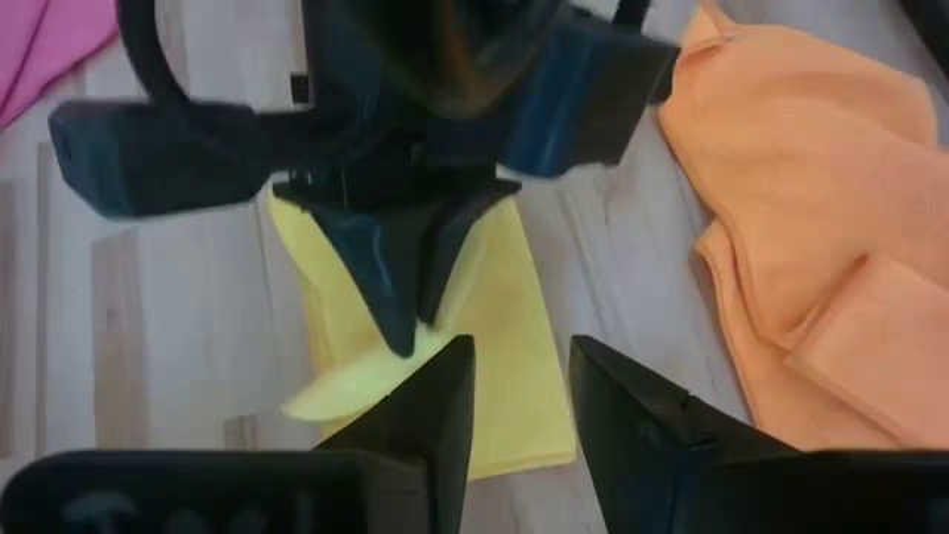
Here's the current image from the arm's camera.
nearer jaws the orange cloth towel at (798, 125) vs the yellow towel at (493, 303):
yellow towel
